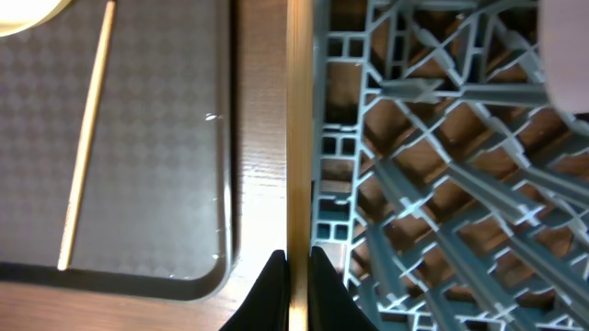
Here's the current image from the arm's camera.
### what's the real distance pixel (27, 288) to pixel (571, 137)
In centimeters, please.
48.9

### Could you estimate how far pixel (402, 231) is from the camera? In centimeters, please.
24.2

### If you measured from the camera, would pixel (77, 137) or pixel (27, 288) be closer?
pixel (77, 137)

### What is the distance between pixel (77, 137) and pixel (402, 231), measured point to point? In centimeters, please.
27.9

### Tell me the distance between the camera and pixel (151, 304). In centimeters, please.
28.8

### Are the camera and pixel (571, 137) more than 50 cm apart?
No.

